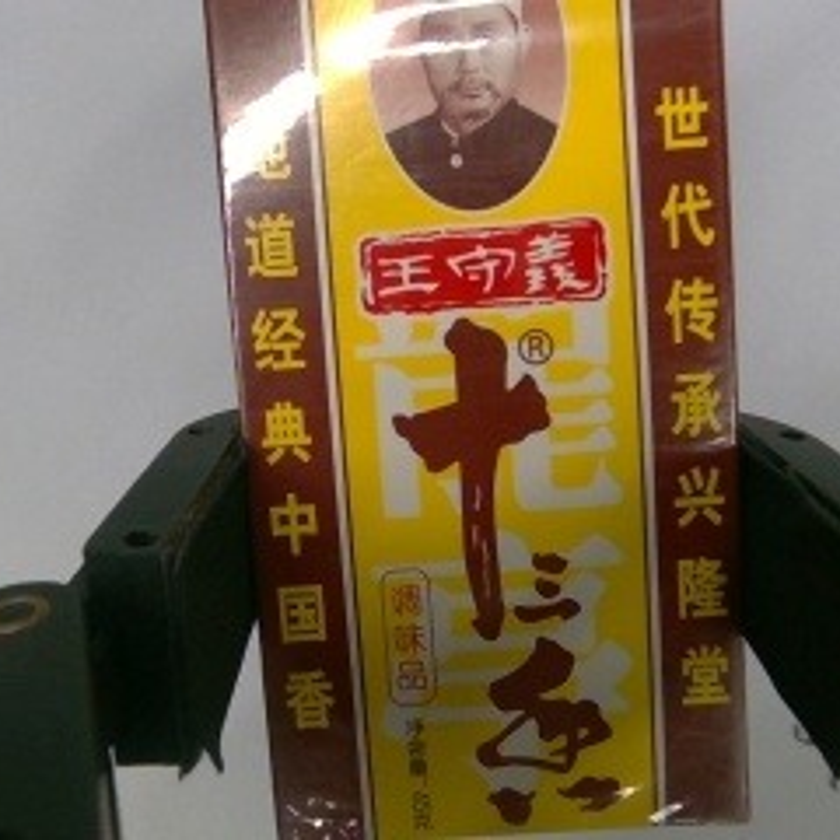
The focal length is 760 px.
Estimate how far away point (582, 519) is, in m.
0.082
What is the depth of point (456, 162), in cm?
7.9
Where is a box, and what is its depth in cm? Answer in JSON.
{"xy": [474, 141], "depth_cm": 7.9}
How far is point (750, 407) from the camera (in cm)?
15.8
